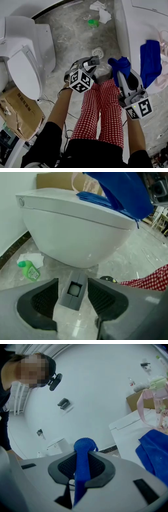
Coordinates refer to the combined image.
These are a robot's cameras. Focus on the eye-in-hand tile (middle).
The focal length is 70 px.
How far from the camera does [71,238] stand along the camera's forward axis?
319 mm

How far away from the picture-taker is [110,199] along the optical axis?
10.7 cm

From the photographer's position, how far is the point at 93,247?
342 millimetres

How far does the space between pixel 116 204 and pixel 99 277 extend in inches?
21.60

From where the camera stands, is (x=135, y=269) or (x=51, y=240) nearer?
(x=51, y=240)

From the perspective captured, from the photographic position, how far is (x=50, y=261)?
0.57 metres

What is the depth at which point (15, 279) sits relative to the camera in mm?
395

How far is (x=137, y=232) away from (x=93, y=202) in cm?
151.6

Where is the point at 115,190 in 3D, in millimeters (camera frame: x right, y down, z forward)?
(56, -103, 78)

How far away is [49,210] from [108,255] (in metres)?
0.38

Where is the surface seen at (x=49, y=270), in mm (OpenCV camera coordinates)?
(-275, 126, 522)

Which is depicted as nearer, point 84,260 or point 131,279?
point 84,260

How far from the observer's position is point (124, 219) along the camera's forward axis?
20.2cm

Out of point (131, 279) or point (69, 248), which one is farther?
point (131, 279)

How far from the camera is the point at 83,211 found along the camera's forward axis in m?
0.20

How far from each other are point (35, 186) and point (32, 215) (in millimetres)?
542

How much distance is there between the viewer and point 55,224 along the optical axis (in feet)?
0.89
